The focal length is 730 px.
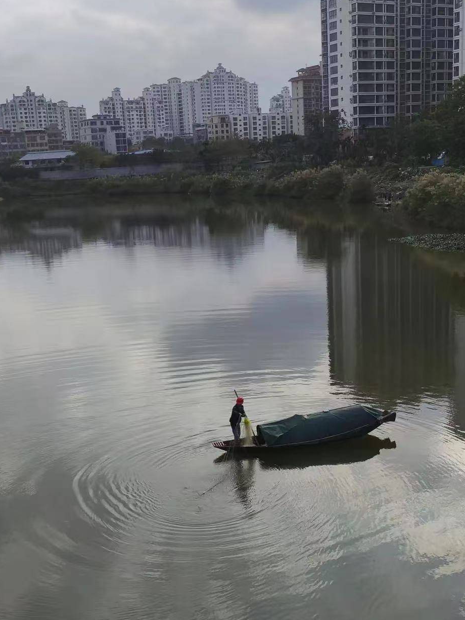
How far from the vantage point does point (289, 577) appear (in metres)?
9.62

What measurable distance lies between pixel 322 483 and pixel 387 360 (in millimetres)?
7464

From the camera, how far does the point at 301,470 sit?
12723 mm

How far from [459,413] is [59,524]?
8482 mm

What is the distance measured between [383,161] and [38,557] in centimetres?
7267

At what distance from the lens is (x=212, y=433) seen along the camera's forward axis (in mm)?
14094

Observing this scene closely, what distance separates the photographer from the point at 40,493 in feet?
39.7

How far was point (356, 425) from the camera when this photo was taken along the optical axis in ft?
43.1

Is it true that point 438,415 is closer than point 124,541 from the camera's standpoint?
No

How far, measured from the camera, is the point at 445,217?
141 feet

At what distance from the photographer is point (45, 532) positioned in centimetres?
1088

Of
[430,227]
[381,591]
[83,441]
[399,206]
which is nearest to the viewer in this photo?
[381,591]

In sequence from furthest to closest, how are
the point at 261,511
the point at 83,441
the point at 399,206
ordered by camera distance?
the point at 399,206
the point at 83,441
the point at 261,511

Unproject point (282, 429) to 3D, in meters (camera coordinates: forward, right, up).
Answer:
(12.93, 0.89, -2.13)

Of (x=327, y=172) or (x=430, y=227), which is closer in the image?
(x=430, y=227)

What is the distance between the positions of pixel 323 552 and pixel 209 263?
28.1 metres

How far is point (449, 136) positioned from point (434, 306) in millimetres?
35272

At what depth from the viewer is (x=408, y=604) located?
354 inches

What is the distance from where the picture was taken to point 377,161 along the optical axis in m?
78.3

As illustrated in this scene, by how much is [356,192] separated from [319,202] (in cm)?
687

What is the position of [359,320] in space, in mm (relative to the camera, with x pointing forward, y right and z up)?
(23541, 4064, -339)

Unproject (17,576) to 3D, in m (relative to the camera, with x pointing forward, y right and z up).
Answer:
(9.88, -2.96, -3.66)

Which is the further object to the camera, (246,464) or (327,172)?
(327,172)
